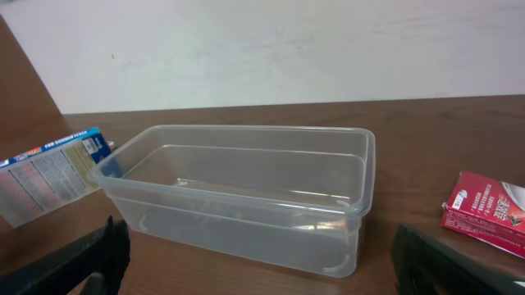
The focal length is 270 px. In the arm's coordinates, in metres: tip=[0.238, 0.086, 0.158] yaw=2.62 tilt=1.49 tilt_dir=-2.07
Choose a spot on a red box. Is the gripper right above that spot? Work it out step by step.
Red box: at (484, 214)
Going straight down, the gripper lands: below the image
Offset right in the image ≈ 0.181 m
Offset up in the image ≈ 0.120 m
Image right, in the arm's axes = (cos(yaw), sin(yaw)) = (cos(2.62), sin(2.62)) = (-0.867, 0.498)
Image up, in the arm's axes = (-sin(yaw), cos(yaw)) = (-0.498, -0.867)
Move = offset right * image right + offset up * image up = 0.181 * (-0.867, 0.498) + 0.120 * (-0.498, -0.867) = (-0.217, -0.014) m
Target = tip + move = (0.238, 0.086) + (-0.217, -0.014) = (0.021, 0.072) m
Length of the move = sqrt((-0.217)^2 + (-0.014)^2) = 0.217 m
Lined up (within 0.02 m)? 0.217 >= 0.02, so no
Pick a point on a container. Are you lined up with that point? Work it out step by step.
Container: at (271, 170)
Going straight down, the gripper lands: below the image
Offset right in the image ≈ -0.016 m
Offset up in the image ≈ 0.234 m
Image right, in the arm's axes = (cos(yaw), sin(yaw)) = (cos(2.62), sin(2.62)) = (-0.867, 0.498)
Image up, in the arm's axes = (-sin(yaw), cos(yaw)) = (-0.498, -0.867)
Move = offset right * image right + offset up * image up = -0.016 * (-0.867, 0.498) + 0.234 * (-0.498, -0.867) = (-0.103, -0.211) m
Target = tip + move = (0.238, 0.086) + (-0.103, -0.211) = (0.135, -0.125) m
Length of the move = sqrt((-0.103)^2 + (-0.211)^2) = 0.235 m
Lined up (within 0.02 m)? 0.235 >= 0.02, so no
